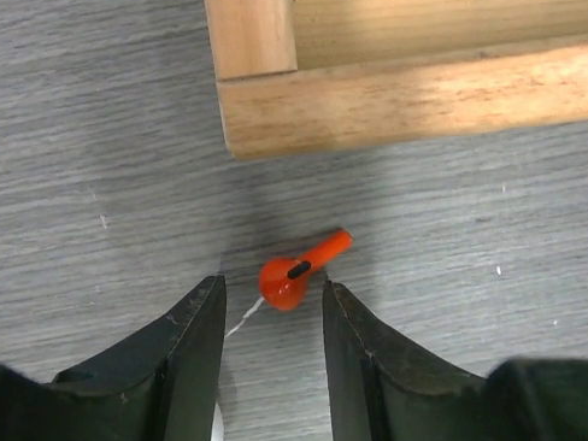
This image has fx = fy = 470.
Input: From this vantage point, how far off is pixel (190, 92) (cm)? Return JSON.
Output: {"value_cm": 14.2}
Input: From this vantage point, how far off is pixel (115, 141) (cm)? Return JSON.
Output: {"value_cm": 14.4}
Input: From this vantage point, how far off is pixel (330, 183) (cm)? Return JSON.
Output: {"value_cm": 14.8}
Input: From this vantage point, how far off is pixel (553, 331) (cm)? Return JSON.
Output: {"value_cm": 15.9}
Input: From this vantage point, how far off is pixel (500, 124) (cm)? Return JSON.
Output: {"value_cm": 9.5}
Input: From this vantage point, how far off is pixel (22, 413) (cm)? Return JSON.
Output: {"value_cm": 3.7}
